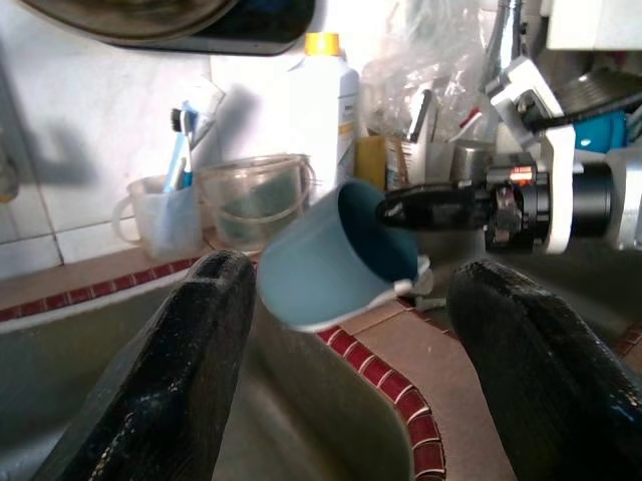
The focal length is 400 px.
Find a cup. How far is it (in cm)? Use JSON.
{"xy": [168, 217], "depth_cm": 42.0}
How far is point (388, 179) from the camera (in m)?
0.648
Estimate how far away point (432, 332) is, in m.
0.334
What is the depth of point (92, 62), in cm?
39.0
